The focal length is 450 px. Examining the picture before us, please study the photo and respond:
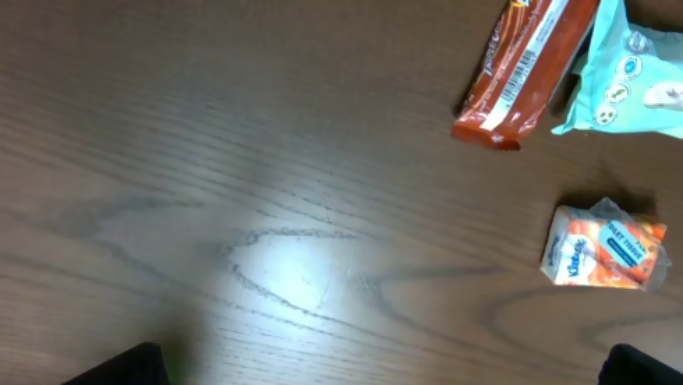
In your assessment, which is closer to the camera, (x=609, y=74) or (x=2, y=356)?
(x=609, y=74)

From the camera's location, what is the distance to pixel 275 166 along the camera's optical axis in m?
0.30

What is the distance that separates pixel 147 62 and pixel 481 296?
280 mm

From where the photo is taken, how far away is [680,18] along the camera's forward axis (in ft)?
0.89

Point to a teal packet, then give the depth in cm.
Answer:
(668,84), 24.4 cm

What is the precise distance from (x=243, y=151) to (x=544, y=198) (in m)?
0.21

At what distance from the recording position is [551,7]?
0.25 meters

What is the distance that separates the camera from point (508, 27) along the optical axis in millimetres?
261

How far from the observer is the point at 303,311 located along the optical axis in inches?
13.47

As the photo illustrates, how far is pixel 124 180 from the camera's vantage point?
0.990 ft

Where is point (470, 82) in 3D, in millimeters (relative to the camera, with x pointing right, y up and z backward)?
(82, 70, -284)

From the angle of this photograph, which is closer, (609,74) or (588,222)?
(609,74)

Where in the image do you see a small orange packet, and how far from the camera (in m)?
(605,248), 0.296 m

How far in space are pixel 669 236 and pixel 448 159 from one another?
0.20 metres

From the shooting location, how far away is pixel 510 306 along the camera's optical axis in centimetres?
34.8

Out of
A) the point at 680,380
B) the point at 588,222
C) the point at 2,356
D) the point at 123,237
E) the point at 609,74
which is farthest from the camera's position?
the point at 2,356

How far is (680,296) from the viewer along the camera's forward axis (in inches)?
13.81

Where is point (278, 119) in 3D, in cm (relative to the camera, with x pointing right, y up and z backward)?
(-3.9, 4.6, -29.0)

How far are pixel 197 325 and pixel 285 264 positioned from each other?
0.275ft
